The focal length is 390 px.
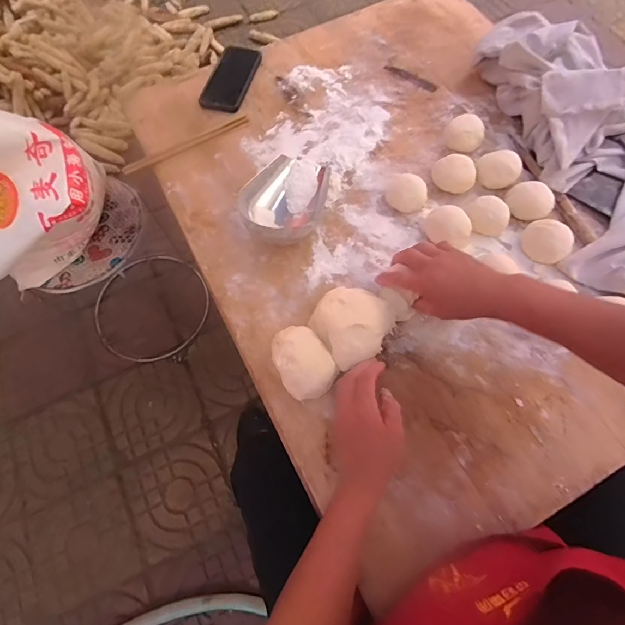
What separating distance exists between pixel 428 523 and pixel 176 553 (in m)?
0.763

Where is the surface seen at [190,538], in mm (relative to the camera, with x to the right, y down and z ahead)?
(-303, 558, 965)

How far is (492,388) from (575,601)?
0.990 ft

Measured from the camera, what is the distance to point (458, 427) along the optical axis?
1.636 ft

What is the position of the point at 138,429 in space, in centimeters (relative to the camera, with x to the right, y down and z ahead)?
(-48.0, 32.3, 107.8)

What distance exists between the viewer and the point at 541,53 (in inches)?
25.62

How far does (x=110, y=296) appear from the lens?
4.095ft

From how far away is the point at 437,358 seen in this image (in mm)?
539

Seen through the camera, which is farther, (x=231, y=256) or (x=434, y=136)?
(x=434, y=136)

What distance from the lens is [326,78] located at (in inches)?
29.95

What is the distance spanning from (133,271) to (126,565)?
0.821 meters

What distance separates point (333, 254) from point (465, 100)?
16.69 inches

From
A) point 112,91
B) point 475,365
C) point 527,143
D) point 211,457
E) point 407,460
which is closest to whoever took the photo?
point 407,460

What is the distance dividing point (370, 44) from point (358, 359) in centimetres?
69.9

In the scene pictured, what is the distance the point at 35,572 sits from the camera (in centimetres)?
96.6

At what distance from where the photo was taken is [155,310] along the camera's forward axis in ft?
3.884

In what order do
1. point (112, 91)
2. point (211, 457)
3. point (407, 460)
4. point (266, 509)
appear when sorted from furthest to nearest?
point (112, 91) > point (211, 457) > point (266, 509) > point (407, 460)

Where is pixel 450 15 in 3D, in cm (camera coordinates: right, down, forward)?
(29.5, -63.3, 83.1)

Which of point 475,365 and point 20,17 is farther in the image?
point 20,17

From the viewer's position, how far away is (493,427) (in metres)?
0.499

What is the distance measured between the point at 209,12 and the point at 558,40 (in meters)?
1.655

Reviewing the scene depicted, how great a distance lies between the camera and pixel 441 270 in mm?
478
